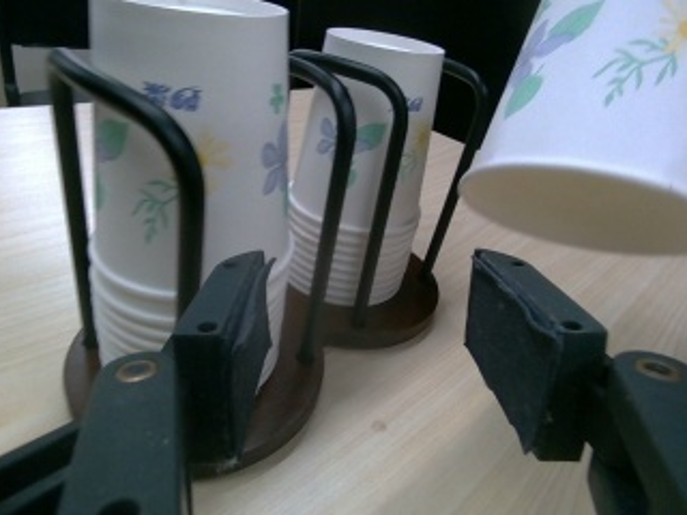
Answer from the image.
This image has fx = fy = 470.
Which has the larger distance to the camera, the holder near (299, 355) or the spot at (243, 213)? The more distant is the holder near (299, 355).
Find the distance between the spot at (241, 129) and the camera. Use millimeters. The camera is 128 millimeters from the spot at (241, 129).
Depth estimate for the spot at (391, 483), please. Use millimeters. The camera is 179 millimeters from the spot at (391, 483).
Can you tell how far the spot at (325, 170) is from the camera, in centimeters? It's 21.3 centimeters away.
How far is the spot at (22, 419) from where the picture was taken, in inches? Around 6.7 inches.
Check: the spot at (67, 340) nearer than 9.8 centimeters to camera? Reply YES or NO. NO
